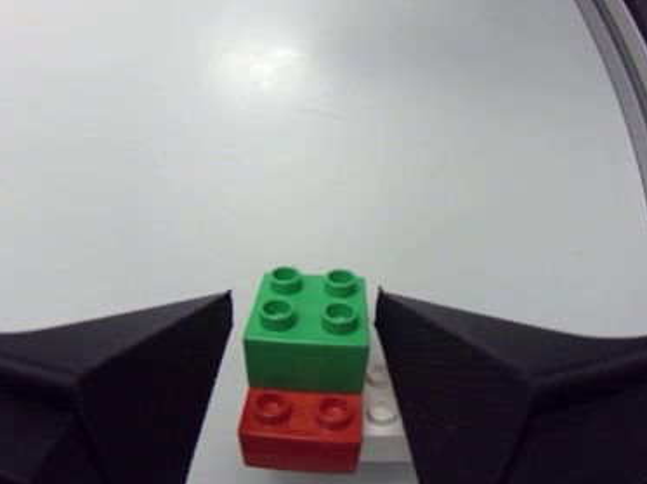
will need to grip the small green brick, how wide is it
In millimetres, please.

Around 38mm, I'd say.

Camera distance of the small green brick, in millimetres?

The small green brick sits about 115mm away.

